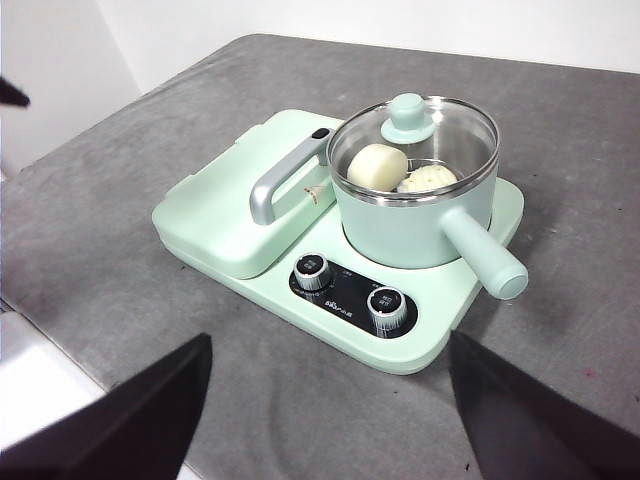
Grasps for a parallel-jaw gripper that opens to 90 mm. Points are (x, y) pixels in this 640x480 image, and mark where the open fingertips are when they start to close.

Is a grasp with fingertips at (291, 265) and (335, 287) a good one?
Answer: Yes

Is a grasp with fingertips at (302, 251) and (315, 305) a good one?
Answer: Yes

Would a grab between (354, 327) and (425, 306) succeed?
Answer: Yes

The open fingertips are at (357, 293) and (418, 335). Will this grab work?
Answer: Yes

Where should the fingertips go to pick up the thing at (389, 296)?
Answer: [[357, 315], [419, 308]]

